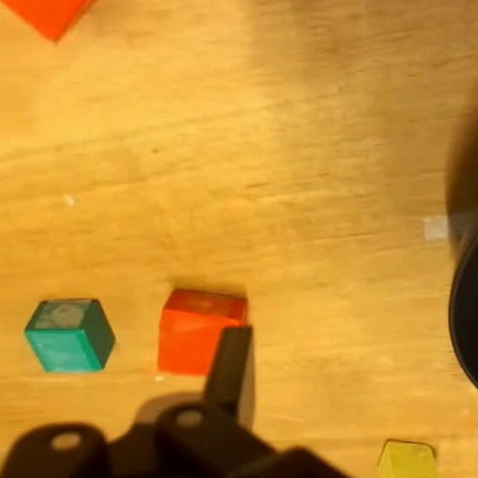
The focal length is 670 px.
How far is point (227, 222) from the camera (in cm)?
32.4
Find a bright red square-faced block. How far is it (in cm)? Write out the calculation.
Position in the image: (202, 312)
Edges: (197, 374), (205, 293)
Apparent size = √((205 − 197)² + (374 − 293)²) = 81 px
Real size ≈ 4.2 cm
Depth = focal length × real size / apparent size = 670 × 4.2 / 81 = 34.7 cm
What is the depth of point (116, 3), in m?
0.259
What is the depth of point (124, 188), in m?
0.316
